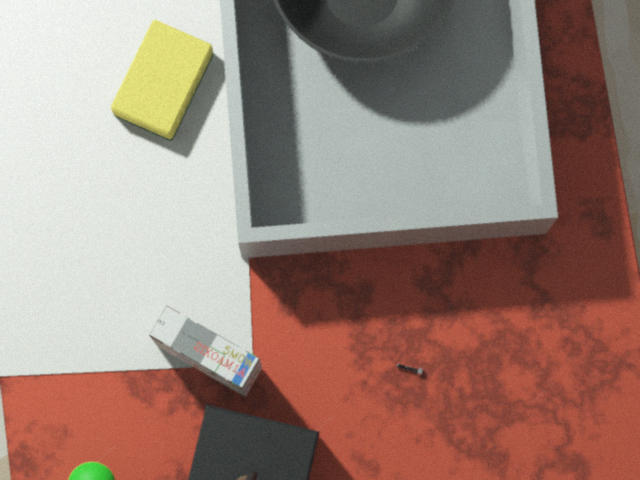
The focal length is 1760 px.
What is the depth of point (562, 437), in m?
1.470
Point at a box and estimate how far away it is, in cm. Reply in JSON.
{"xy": [206, 350], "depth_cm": 140.4}
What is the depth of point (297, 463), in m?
1.410
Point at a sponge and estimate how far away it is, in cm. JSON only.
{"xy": [162, 80], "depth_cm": 149.4}
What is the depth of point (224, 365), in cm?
140.2
